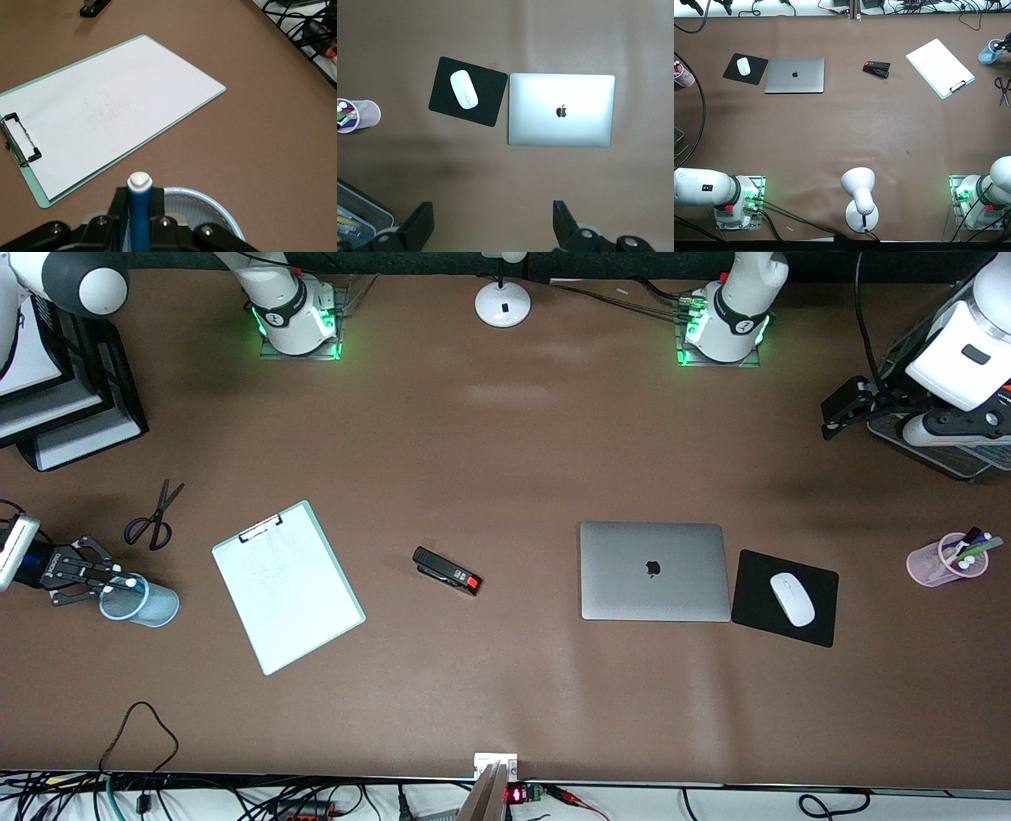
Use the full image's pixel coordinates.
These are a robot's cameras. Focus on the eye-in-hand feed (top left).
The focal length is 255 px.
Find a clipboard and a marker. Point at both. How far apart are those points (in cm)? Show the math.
Clipboard: at (104, 109), depth ≈ 37.3 cm
Marker: at (140, 213), depth ≈ 14.8 cm
Gap in the image plane ≈ 9.4 cm
Depth gap = 37.3 - 14.8 = 22.5 cm
Total distance = sqrt(gap in the image plane^2 + depth gap^2) = sqrt(9.4^2 + 22.5^2) = 24.4 cm
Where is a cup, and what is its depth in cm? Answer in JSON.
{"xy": [208, 213], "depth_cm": 18.5}
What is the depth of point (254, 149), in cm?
32.7
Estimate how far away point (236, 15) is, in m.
0.590
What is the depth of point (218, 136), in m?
0.341
